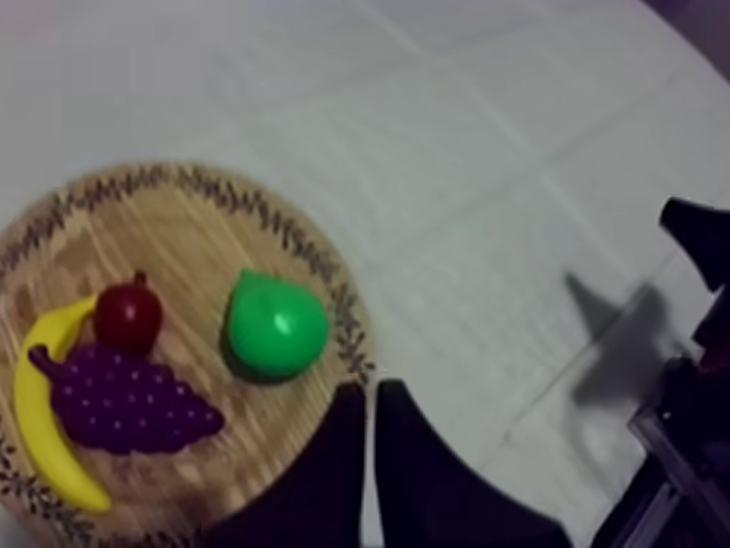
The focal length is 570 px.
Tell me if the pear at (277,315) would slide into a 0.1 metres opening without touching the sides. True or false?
true

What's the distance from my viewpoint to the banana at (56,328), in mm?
around 355 millimetres

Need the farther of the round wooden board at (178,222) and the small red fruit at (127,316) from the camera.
the round wooden board

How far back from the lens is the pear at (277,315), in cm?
around 37 centimetres

